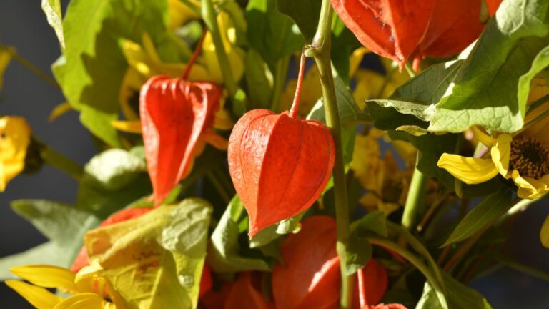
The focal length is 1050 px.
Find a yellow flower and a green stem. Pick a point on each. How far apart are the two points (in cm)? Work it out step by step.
Yellow flower: pixel (156, 66), depth ≈ 54.5 cm
Green stem: pixel (414, 197), depth ≈ 47.4 cm
Gap across the image ≈ 14.1 cm
Depth gap = 54.5 − 47.4 = 7.1 cm
Total distance = √(gap across the image² + depth gap²) = √(14.1² + 7.1²) = 15.8 cm
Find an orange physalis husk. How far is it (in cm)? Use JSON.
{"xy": [279, 162], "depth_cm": 39.7}
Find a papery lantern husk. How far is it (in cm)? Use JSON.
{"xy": [174, 126], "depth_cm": 48.9}
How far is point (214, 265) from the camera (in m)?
0.503
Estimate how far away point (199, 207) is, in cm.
50.4
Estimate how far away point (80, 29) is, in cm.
55.0
